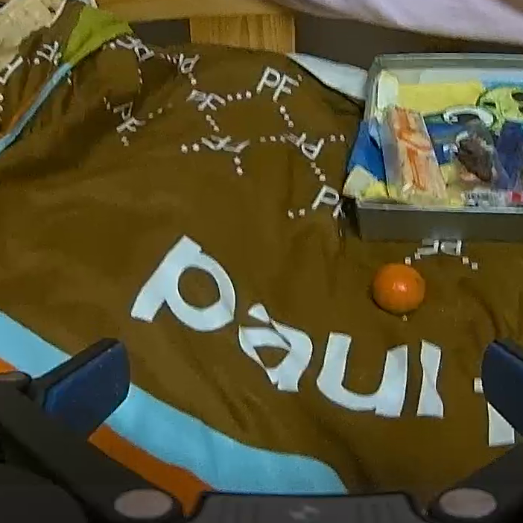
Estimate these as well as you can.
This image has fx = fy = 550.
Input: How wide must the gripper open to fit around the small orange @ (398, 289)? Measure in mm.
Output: 34
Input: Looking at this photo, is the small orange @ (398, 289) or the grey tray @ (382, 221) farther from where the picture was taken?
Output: grey tray
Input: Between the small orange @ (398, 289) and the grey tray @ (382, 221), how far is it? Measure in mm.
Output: 77
